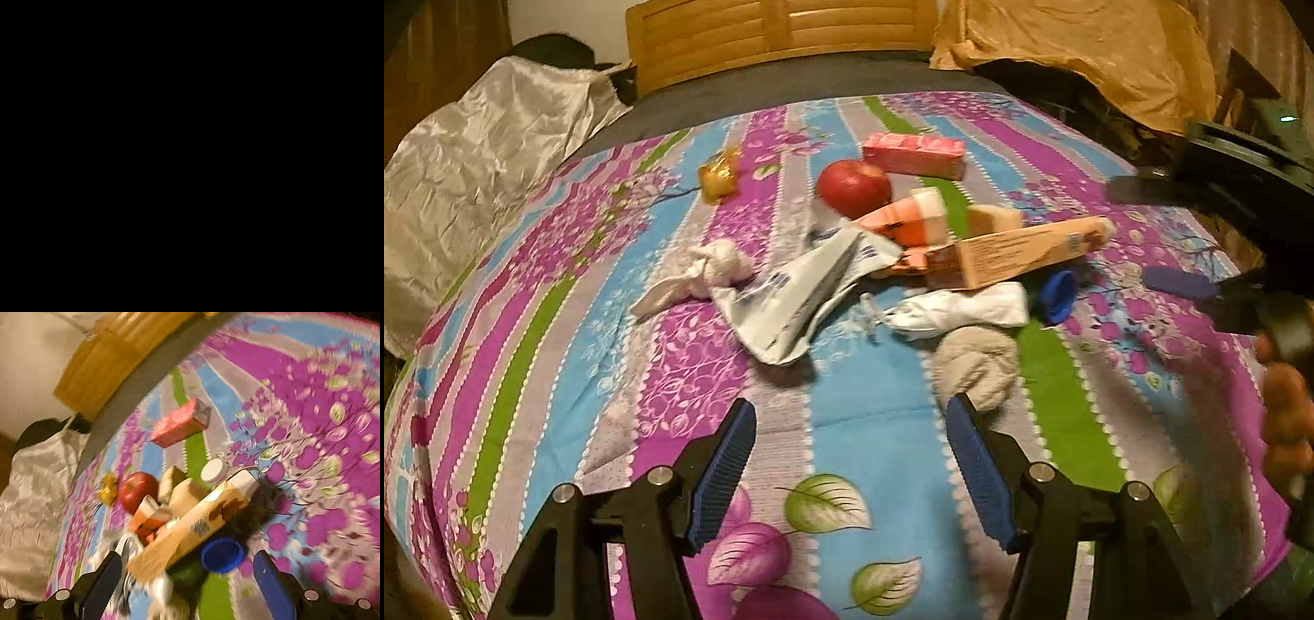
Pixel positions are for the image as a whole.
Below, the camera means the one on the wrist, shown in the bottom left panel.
The depth at the pink box at pixel (180, 423) is 376 millimetres.
In this image, the depth of the spot at (73, 404) is roughly 1752 millimetres.
Seen from the camera, the blue cap at pixel (223, 555) lies at a depth of 179 millimetres.
The z-distance from the camera to the long tan carton at pixel (191, 528) is 161 millimetres.
When the spot at (314, 410) and the red apple at pixel (136, 492) are compared by camera distance, the farther is the red apple at pixel (136, 492).
Relative to the camera, the spot at (34, 455) sits at a depth of 1445 millimetres.
